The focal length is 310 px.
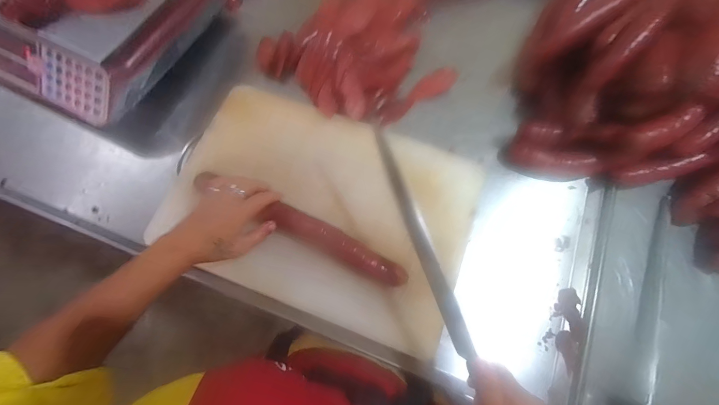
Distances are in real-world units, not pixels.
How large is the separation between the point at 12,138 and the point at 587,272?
1033 mm

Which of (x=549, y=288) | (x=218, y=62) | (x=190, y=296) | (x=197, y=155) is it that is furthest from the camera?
(x=218, y=62)

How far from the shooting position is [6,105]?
586mm

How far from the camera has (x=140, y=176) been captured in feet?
1.73

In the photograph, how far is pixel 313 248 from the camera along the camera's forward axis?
438 mm

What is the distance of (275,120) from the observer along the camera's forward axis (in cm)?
50.8

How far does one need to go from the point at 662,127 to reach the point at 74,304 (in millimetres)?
724

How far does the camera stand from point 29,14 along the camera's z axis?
0.47 metres

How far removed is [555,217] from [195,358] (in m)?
0.55

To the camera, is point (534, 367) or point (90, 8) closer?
point (534, 367)

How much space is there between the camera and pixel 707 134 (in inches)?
16.57

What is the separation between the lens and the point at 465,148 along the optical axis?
20.67 inches

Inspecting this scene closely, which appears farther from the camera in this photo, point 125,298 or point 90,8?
point 90,8

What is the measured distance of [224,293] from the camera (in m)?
0.41

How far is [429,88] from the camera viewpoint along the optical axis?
0.54 metres

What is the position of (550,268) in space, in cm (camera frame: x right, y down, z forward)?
(28.2, 9.7, 45.9)

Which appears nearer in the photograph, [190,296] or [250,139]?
[190,296]

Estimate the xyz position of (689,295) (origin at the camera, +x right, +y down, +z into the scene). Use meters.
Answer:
(0.487, 0.137, 0.457)

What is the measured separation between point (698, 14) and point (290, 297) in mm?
629

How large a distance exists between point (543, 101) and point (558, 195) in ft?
0.52

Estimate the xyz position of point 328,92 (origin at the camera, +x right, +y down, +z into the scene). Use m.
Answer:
(-0.051, -0.183, 0.517)

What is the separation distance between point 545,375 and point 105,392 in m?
0.52

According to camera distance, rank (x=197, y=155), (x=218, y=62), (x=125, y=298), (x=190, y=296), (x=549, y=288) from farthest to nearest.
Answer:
(x=218, y=62)
(x=197, y=155)
(x=549, y=288)
(x=190, y=296)
(x=125, y=298)
